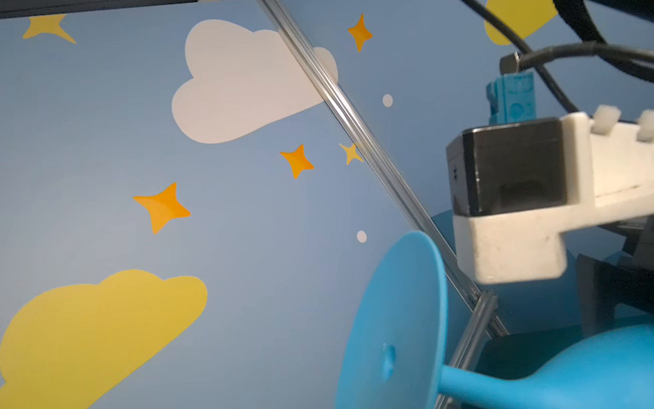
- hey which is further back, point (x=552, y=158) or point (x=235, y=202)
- Point (x=235, y=202)
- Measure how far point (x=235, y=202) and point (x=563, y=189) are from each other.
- Around 22.0 in
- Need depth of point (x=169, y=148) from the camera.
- Around 22.6 in
